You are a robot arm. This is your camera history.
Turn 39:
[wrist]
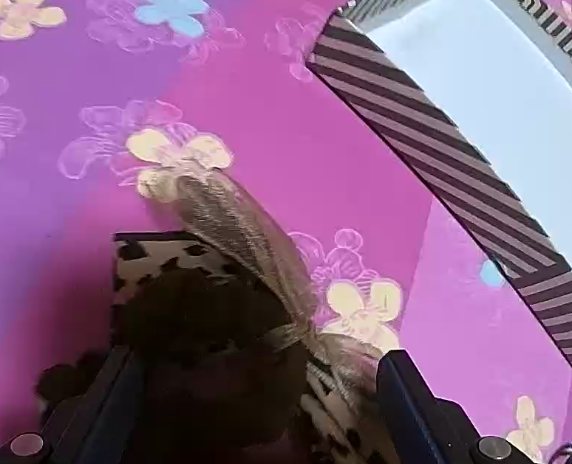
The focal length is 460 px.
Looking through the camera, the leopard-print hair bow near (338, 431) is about 12 cm away.
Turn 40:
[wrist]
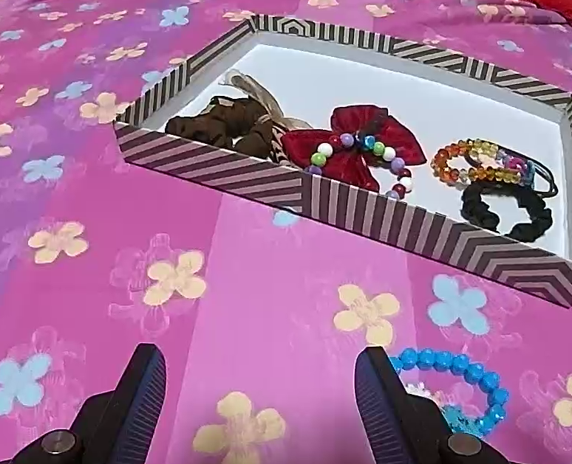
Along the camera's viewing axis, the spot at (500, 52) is 48 cm out.
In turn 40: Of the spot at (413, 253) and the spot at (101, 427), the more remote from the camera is the spot at (413, 253).
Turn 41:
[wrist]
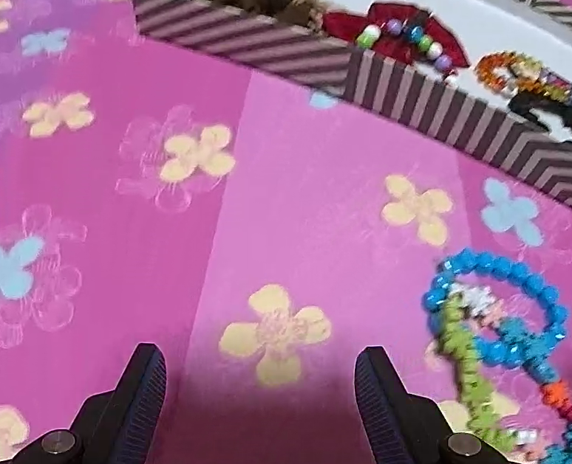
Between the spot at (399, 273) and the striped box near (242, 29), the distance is 15 cm.
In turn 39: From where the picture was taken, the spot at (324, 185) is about 19 cm away.
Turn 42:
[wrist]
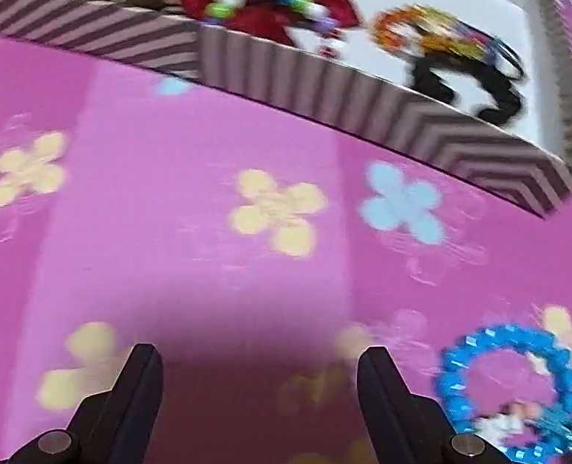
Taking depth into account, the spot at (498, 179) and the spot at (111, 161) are 17 cm apart.
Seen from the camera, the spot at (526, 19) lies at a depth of 29 cm.
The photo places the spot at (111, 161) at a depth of 18 cm.
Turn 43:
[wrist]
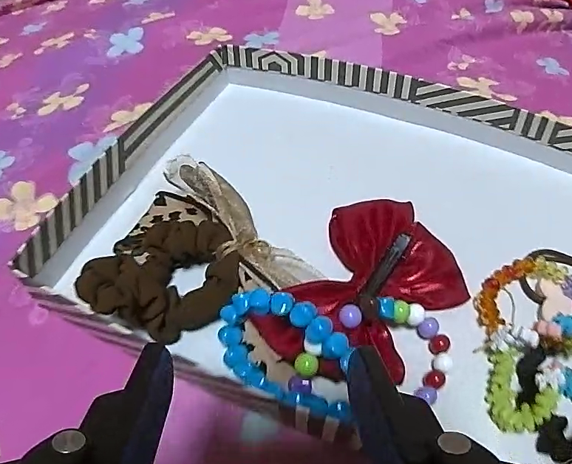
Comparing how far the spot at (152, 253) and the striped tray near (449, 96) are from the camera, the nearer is the spot at (152, 253).
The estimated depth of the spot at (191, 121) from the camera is 31 cm.
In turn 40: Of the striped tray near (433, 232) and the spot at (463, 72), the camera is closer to the striped tray near (433, 232).
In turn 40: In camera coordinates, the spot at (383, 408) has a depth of 10 cm.
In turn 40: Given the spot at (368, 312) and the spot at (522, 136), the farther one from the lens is the spot at (522, 136).
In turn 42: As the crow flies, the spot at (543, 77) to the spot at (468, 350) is 19 cm.
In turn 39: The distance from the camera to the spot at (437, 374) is 17 cm.
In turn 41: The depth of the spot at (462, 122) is 22 cm.
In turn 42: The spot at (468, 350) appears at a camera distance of 15 cm.
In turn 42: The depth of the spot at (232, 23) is 20 cm.
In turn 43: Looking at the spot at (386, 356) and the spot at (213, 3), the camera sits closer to the spot at (386, 356).
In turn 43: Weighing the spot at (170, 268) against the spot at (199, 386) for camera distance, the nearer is the spot at (199, 386).
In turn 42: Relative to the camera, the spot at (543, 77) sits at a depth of 24 cm.
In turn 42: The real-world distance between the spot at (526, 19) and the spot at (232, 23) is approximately 24 cm.
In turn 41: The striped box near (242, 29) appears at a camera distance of 23 cm.
